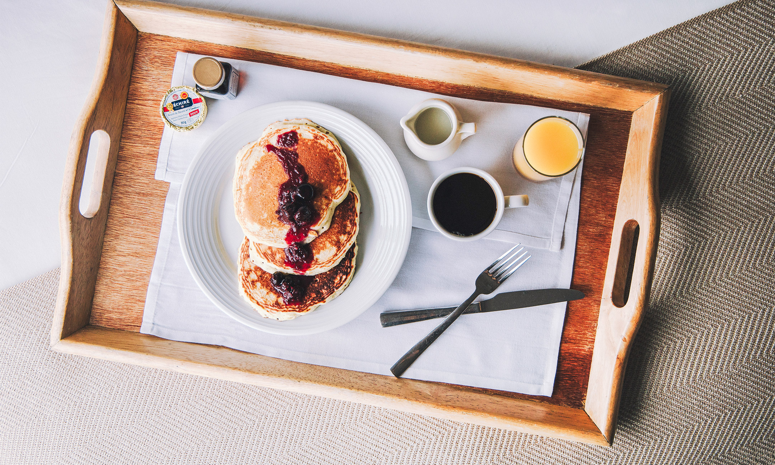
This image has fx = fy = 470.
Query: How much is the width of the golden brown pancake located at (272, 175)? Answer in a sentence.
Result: The golden brown pancake located at (272, 175) has a width of 133 millimeters.
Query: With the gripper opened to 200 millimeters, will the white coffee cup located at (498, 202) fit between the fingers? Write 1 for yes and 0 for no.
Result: 1
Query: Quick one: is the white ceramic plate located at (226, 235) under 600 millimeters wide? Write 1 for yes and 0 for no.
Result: 1
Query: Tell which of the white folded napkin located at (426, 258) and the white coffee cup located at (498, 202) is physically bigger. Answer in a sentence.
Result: Going by longest dimension, the larger of the white coffee cup located at (498, 202) and the white folded napkin located at (426, 258) is the white folded napkin.
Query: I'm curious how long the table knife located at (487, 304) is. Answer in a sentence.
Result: Lengthwise, the table knife located at (487, 304) comes in at around 228 millimeters.
